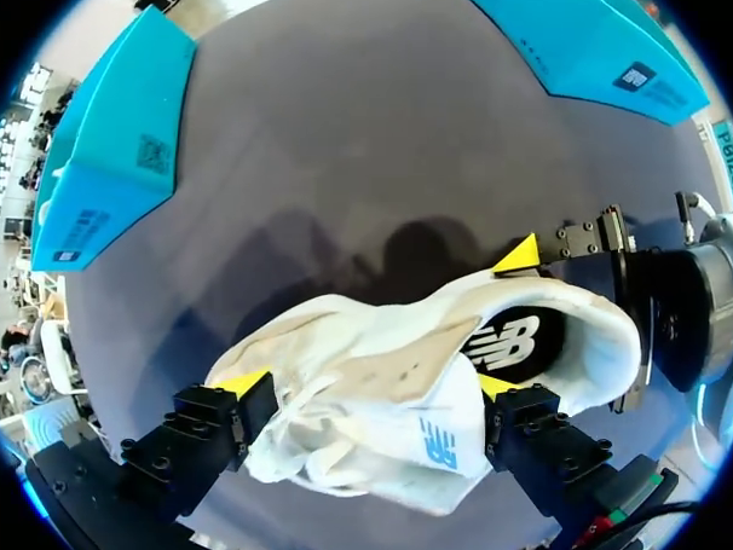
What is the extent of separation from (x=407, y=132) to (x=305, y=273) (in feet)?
0.458

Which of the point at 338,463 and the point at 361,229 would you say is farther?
the point at 361,229

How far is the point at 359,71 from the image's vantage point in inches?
7.24

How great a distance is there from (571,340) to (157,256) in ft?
1.259

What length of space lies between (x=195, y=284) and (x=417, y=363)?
8.86 inches

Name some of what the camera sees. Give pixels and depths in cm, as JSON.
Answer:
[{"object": "sneaker", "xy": [381, 394], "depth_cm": 7.9}]

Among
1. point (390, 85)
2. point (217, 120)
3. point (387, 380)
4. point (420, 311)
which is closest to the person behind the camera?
point (387, 380)

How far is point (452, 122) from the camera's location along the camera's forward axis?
17.6cm

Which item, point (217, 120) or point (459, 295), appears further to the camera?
point (217, 120)

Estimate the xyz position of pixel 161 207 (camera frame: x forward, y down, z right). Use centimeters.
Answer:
(21.6, -7.9, -23.5)

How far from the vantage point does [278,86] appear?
195mm

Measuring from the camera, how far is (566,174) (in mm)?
163

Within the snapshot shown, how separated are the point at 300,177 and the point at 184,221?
0.449 ft

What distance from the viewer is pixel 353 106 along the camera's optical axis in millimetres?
186

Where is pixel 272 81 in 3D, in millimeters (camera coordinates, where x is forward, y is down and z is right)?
(196, -201, -97)

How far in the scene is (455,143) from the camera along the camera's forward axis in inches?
6.94

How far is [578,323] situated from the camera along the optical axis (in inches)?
4.29

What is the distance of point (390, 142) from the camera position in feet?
0.601
